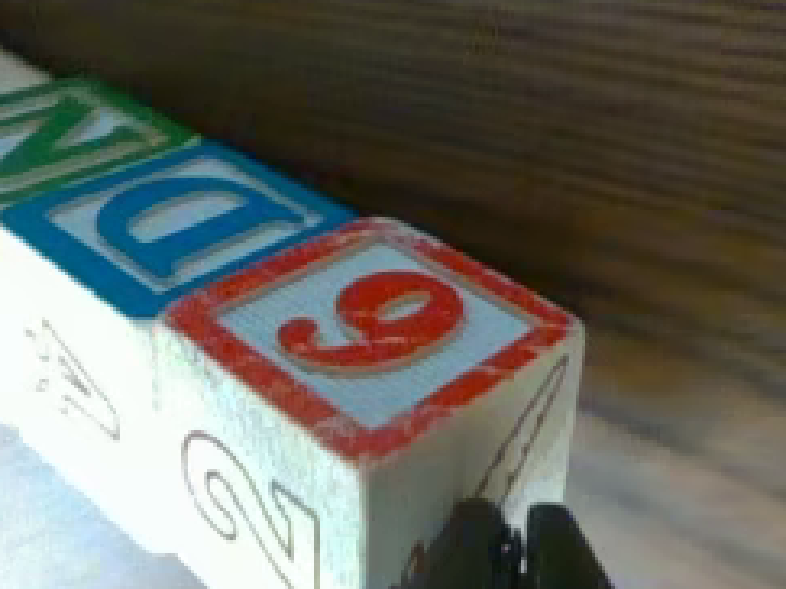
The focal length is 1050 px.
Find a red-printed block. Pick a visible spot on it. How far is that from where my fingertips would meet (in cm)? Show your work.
Where the fingertips would meet: at (503, 554), depth ~ 9.5 cm
Red-printed block: at (367, 402), depth ~ 9.5 cm
Ahead = object depth - fingertip depth = 9.5 - 9.5 = 0.0 cm
Right of the fingertips ~ -1.2 cm
Down from the fingertips ~ -1.4 cm
Distance = sqrt(ahead**2 + right**2 + down**2) = sqrt(0.0**2 + (-1.2)**2 + (-1.4)**2) = 1.8 cm
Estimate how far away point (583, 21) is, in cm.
11.1
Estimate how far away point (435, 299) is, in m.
0.109
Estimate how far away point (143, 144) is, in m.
0.140
